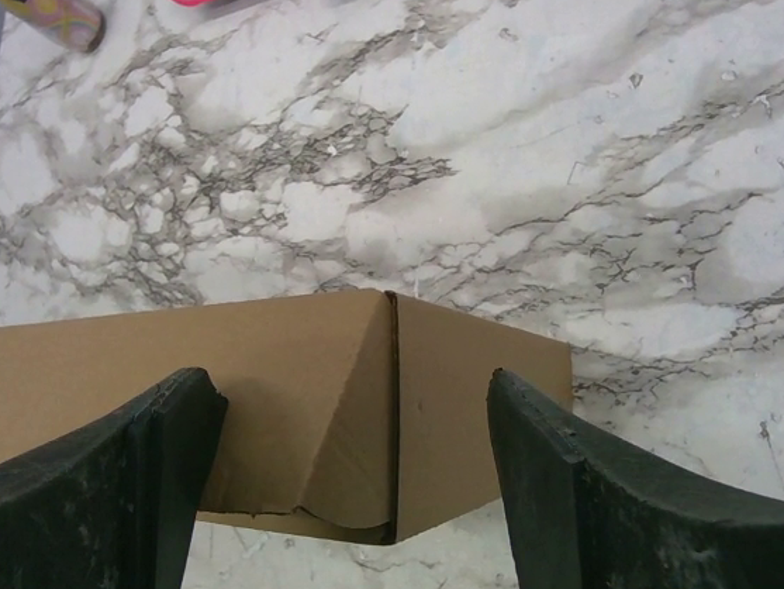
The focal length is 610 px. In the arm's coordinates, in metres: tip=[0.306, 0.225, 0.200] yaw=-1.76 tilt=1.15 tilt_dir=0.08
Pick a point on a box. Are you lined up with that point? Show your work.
Box: at (348, 369)
Spot straight below the gripper: (349, 384)
Error right in the image ~ 0.006 m
Error up in the image ~ 0.002 m
Image right, in the arm's axes = (cos(yaw), sin(yaw)) = (cos(-1.76), sin(-1.76)) = (-0.188, -0.982)
Image up, in the arm's axes = (-sin(yaw), cos(yaw)) = (0.982, -0.188)
Move = error right * image right + error up * image up = 0.006 * (-0.188, -0.982) + 0.002 * (0.982, -0.188) = (0.001, -0.006) m
Target = tip + move = (0.306, 0.225) + (0.001, -0.006) = (0.307, 0.219) m
Distance to move = sqrt(0.001**2 + (-0.006)**2) = 0.006 m
Lined up (within 0.02 m)? 0.006 < 0.02, so yes
